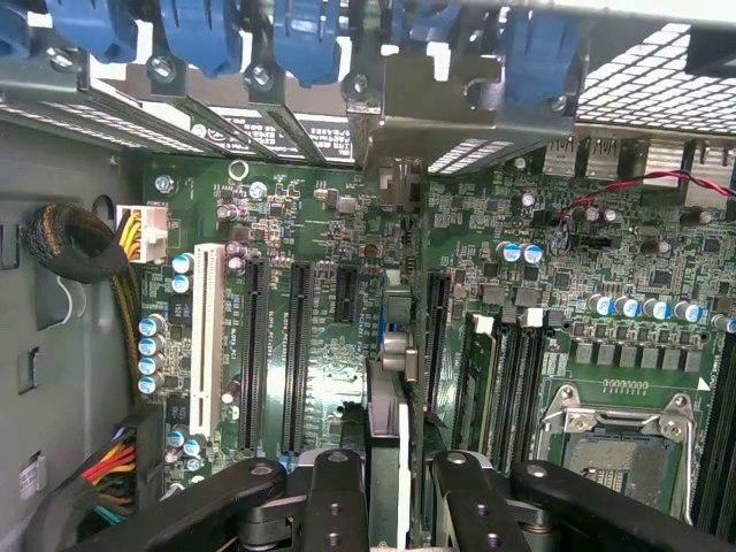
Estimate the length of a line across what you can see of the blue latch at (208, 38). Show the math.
Actual size ≈ 1.3 cm
Opposite edges: (166, 38), (240, 38)
Size in pixels = 240 − 166 = 74 px
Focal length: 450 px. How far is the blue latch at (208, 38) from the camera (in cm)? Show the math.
Depth = focal length × actual size ÷ size in pixels = 450 × 1.3 ÷ 74 = 7.9 cm
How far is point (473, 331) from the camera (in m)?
0.200
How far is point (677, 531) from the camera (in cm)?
7.7
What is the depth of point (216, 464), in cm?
22.0
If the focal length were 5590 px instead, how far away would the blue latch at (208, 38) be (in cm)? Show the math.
Depth = focal length × actual size ÷ size in pixels = 5590 × 1.3 ÷ 74 = 98.2 cm
